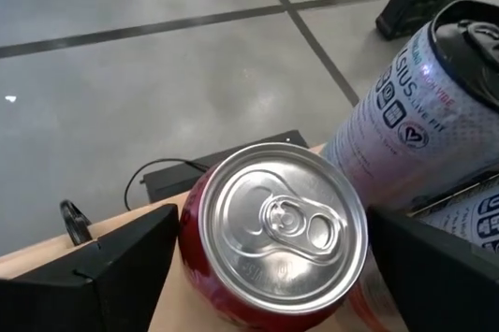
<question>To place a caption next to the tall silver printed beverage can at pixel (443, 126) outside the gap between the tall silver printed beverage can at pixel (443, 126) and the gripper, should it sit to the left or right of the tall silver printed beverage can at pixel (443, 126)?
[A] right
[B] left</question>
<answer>A</answer>
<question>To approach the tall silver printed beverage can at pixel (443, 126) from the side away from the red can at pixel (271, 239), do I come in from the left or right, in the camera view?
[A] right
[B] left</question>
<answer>A</answer>
